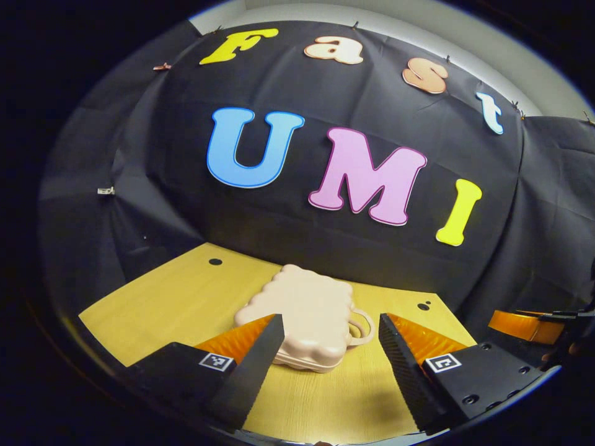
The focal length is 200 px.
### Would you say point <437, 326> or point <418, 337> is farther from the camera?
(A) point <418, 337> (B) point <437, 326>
(B) point <437, 326>

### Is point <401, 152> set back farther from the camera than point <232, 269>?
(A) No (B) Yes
(A) No

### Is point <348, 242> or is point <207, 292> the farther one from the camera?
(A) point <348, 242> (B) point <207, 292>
(A) point <348, 242>

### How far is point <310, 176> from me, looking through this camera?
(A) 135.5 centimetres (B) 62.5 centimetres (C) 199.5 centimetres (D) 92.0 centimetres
(B) 62.5 centimetres

